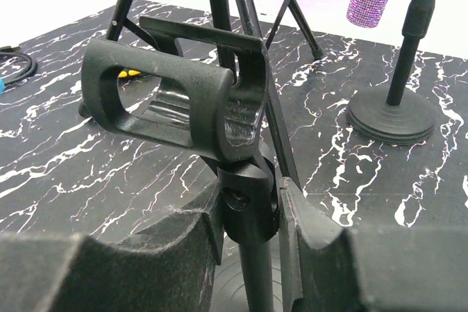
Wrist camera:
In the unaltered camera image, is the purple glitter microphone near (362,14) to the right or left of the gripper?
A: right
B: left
A
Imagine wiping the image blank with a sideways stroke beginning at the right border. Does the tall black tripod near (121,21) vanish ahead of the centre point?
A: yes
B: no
B
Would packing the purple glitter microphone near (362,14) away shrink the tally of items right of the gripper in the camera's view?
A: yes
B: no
A
